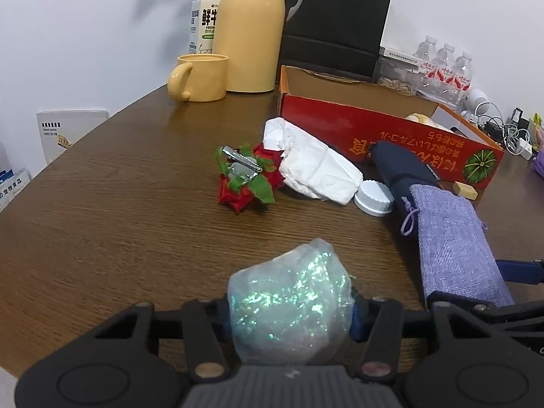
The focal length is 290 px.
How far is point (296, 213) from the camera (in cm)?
24.7
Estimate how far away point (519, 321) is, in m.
0.105
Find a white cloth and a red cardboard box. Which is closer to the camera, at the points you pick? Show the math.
White cloth: pixel (312, 168), depth ≈ 26.8 cm
Red cardboard box: pixel (348, 114), depth ≈ 30.2 cm
Depths: 26.8 < 30.2
Closer to the camera: white cloth
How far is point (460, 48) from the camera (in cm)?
63.9
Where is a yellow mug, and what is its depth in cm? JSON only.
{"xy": [197, 78], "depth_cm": 42.6}
